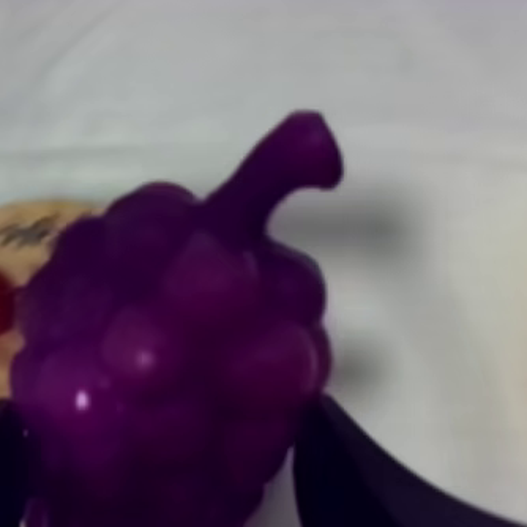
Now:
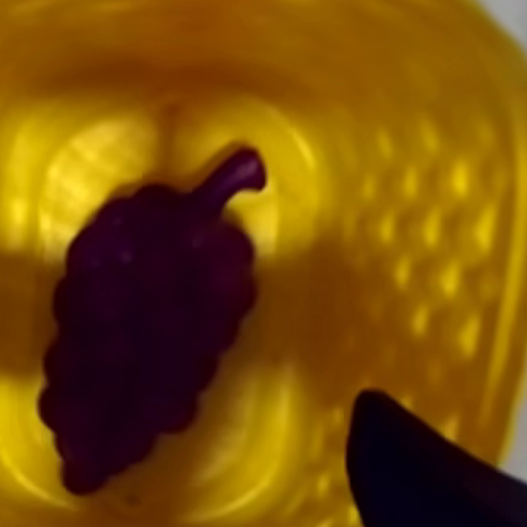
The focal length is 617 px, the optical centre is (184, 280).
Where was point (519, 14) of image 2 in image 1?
out of view
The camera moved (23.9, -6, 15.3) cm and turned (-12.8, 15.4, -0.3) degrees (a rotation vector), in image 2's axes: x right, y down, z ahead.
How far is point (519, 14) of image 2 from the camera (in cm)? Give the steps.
In image 1: out of view, so can't triangulate
Estimated depth ≈ 22.4 cm
